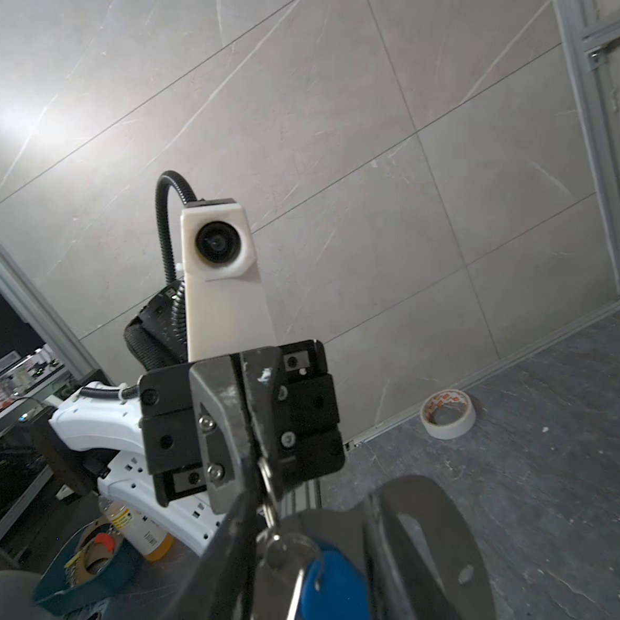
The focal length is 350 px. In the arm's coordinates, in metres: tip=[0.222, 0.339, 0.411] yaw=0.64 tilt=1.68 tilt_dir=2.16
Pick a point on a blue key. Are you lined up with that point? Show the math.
Blue key: pixel (330, 584)
Going straight down, the gripper lands at: (340, 565)
Error right in the image: about -0.003 m
Error up in the image: about -0.004 m
Image right, in the arm's axes = (cos(yaw), sin(yaw)) = (cos(0.64), sin(0.64)) = (0.802, 0.597)
Image up, in the arm's axes = (-sin(yaw), cos(yaw)) = (-0.597, 0.802)
Move = error right * image right + error up * image up = -0.003 * (0.802, 0.597) + (-0.004) * (-0.597, 0.802) = (0.000, -0.005) m
Goal = tip + move = (0.222, 0.339) + (0.000, -0.005) = (0.222, 0.334) m
Length of the move = sqrt(0.000^2 + (-0.005)^2) = 0.005 m
Lined up (within 0.02 m)? 0.005 < 0.02, so yes
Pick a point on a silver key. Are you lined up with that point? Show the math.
Silver key: pixel (286, 553)
Going straight down, the gripper lands at: (340, 565)
Error right in the image: about -0.013 m
Error up in the image: about 0.001 m
Image right, in the arm's axes = (cos(yaw), sin(yaw)) = (cos(0.64), sin(0.64)) = (0.802, 0.597)
Image up, in the arm's axes = (-sin(yaw), cos(yaw)) = (-0.597, 0.802)
Move = error right * image right + error up * image up = -0.013 * (0.802, 0.597) + 0.001 * (-0.597, 0.802) = (-0.011, -0.007) m
Goal = tip + move = (0.222, 0.339) + (-0.011, -0.007) = (0.211, 0.332) m
Length of the move = sqrt((-0.011)^2 + (-0.007)^2) = 0.013 m
Lined up (within 0.02 m)? 0.013 < 0.02, so yes
